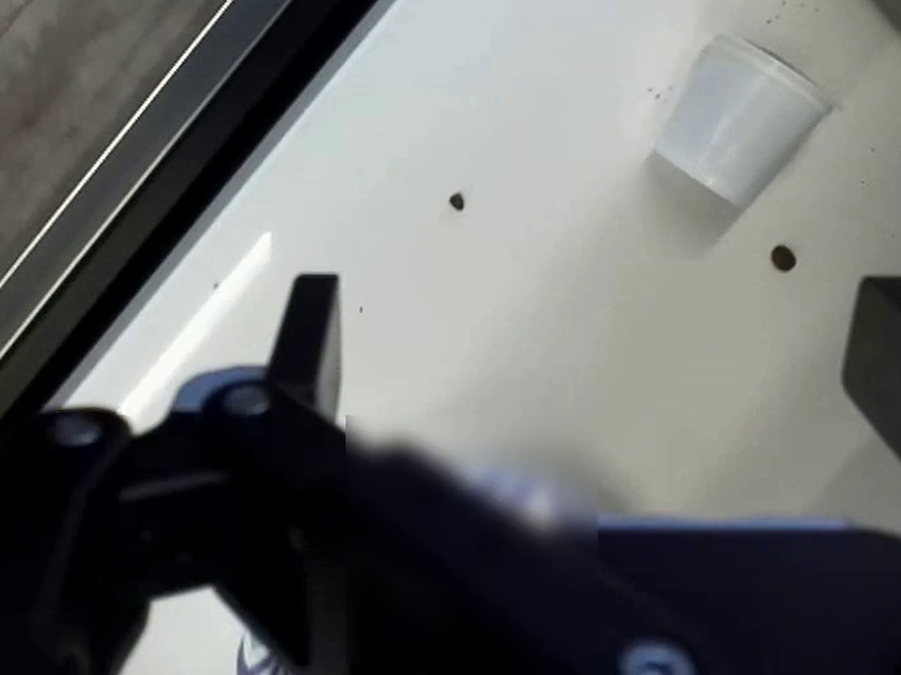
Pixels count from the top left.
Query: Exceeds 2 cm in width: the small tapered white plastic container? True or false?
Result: True
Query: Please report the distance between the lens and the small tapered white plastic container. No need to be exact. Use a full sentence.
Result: The scene depth at the small tapered white plastic container is 30 cm.
